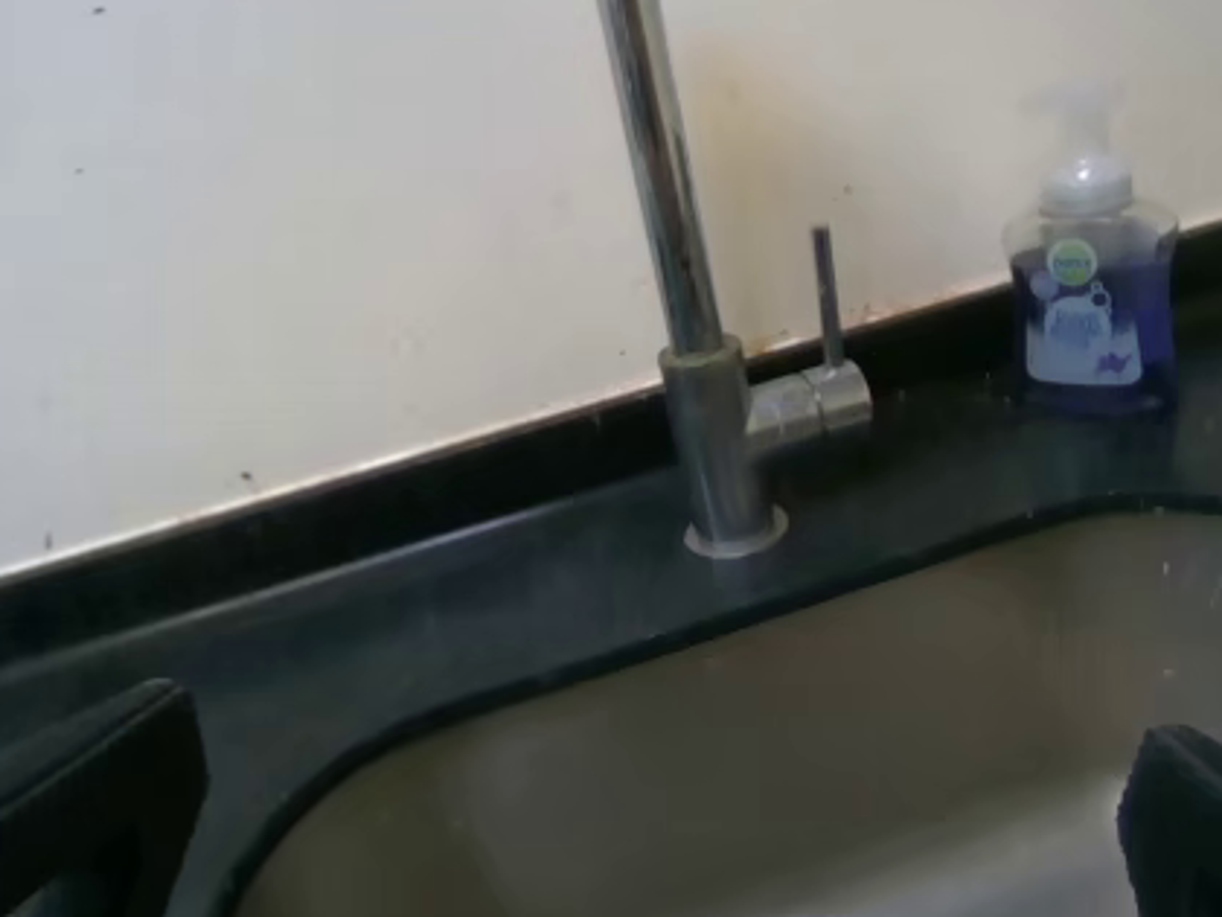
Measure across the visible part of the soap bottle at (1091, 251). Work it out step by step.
True span ~ 19.2 cm
Edge pixels: (1091, 85), (1091, 414)
Span in the image = 414 - 85 = 329 px
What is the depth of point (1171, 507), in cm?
42.9
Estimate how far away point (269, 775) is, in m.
0.371
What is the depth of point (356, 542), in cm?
49.3
